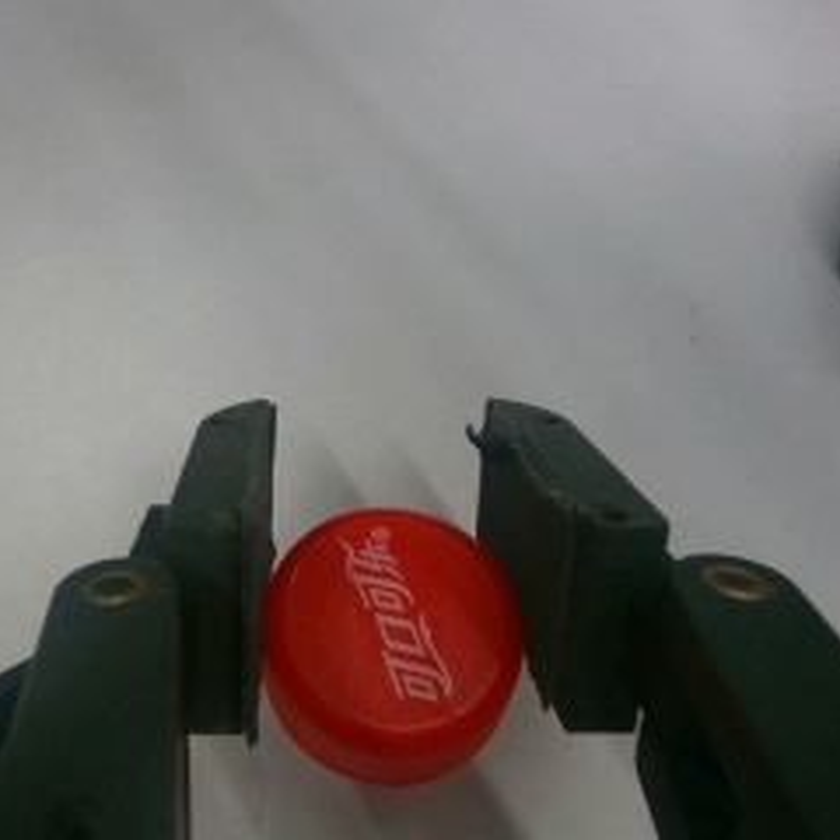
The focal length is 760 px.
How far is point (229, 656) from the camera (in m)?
0.07
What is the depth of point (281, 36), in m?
0.16
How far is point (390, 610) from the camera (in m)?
0.07
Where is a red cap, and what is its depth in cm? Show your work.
Pixel: (390, 607)
Edge pixels: (393, 512), (393, 782)
Size in pixels = 782 - 512 = 270 px
True size ≈ 2.5 cm
Distance from the camera = focal length · true size / size in pixels = 760 · 2.5 / 270 = 7.0 cm
